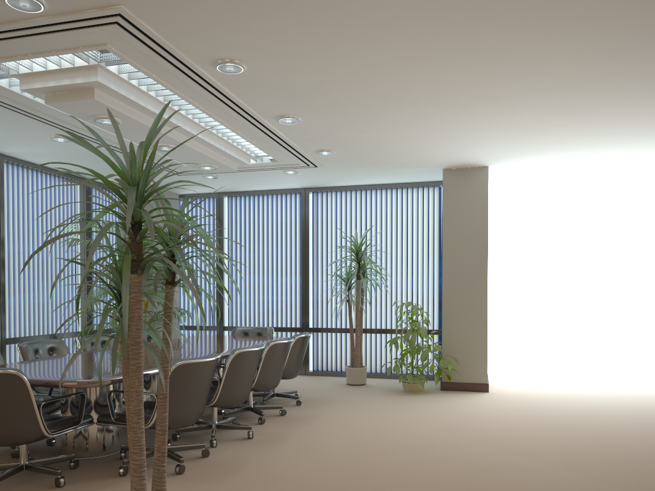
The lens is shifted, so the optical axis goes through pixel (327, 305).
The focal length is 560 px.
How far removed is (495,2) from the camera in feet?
10.8

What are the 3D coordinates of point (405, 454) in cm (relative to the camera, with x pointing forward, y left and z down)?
(467, -65, 124)

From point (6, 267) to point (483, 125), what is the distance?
234 inches

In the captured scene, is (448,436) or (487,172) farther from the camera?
(487,172)

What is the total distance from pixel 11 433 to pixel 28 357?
1.96 metres

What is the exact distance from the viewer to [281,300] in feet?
30.9

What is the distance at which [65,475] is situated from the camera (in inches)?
163

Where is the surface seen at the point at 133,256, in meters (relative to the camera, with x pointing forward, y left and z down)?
(2.06, 0.71, -0.18)

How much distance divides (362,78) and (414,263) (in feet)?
15.1

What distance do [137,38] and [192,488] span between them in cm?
305

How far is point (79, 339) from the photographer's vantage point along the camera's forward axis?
6.28m

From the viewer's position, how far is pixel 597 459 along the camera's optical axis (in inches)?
178

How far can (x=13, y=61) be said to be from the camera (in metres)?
4.31

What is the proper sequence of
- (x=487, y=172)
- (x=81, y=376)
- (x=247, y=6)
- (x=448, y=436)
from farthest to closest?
(x=487, y=172) → (x=448, y=436) → (x=81, y=376) → (x=247, y=6)

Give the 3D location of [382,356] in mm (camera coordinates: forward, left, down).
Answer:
(8968, -880, 810)

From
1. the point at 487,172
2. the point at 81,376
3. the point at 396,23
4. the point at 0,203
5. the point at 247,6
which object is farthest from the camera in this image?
the point at 487,172

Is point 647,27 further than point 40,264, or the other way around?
point 40,264

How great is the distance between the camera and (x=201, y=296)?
981cm

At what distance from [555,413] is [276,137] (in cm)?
433

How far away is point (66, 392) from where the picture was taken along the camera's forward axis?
4.59 metres

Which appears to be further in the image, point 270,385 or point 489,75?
point 270,385

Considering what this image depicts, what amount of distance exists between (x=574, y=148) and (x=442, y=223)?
187 centimetres

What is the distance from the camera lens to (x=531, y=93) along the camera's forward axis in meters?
4.79
